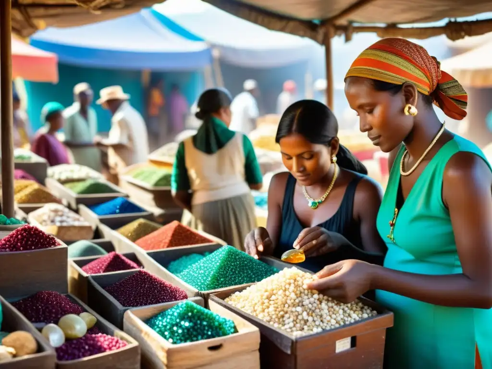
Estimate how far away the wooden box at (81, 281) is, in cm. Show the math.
Edge pixels: (68, 273), (141, 267)
Actual size ~ 28.1 cm
Size in the image = sqrt((141 - 68)**2 + (273 - 267)**2) = 73 px
Focal length ~ 500 px
Distance = focal length * actual size / size in the image = 500 * 28.1 / 73 = 192.5 cm
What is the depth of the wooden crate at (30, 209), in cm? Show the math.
Edge pixels: (17, 205), (45, 204)
Actual size ~ 18.5 cm
Size in the image = sqrt((45 - 17)**2 + (205 - 204)**2) = 28 px
Distance = focal length * actual size / size in the image = 500 * 18.5 / 28 = 330.4 cm
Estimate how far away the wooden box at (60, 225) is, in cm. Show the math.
Edge pixels: (36, 209), (91, 238)
Actual size ~ 35.4 cm
Size in the image = sqrt((91 - 36)**2 + (238 - 209)**2) = 62 px
Distance = focal length * actual size / size in the image = 500 * 35.4 / 62 = 285.5 cm
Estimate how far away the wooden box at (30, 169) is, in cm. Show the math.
Edge pixels: (14, 162), (44, 180)
Actual size ~ 31.7 cm
Size in the image = sqrt((44 - 14)**2 + (180 - 162)**2) = 35 px
Distance = focal length * actual size / size in the image = 500 * 31.7 / 35 = 452.9 cm
